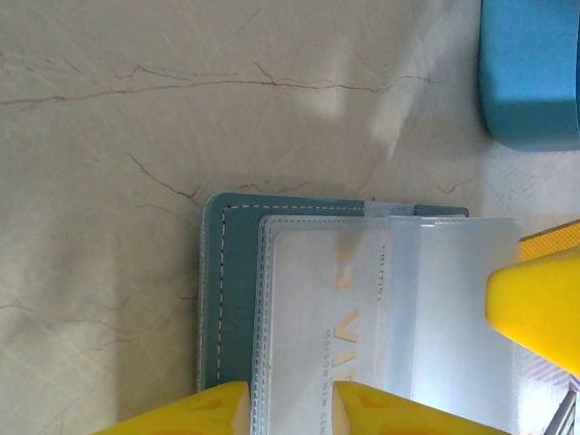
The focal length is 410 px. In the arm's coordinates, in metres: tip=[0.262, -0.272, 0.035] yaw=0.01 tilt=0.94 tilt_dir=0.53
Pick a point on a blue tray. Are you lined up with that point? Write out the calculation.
Blue tray: pixel (537, 73)
Spot straight below the gripper: (270, 396)
Gap right in the image ≈ 0.149 m
Gap up in the image ≈ 0.113 m
Image right, in the arm's axes = (cos(yaw), sin(yaw)) = (cos(0.01), sin(0.01)) = (1.000, 0.010)
Image up, in the arm's axes = (-sin(yaw), cos(yaw)) = (-0.010, 1.000)
Move = gap right × image right + gap up × image up = 0.149 × (1.000, 0.010) + 0.113 × (-0.010, 1.000) = (0.148, 0.114) m
New position = tip + move = (0.262, -0.272) + (0.148, 0.114) = (0.410, -0.158) m
Length of the move = √(0.148² + 0.114²) = 0.187 m
Lined up (within 0.02 m)? 0.187 ≥ 0.02, so no
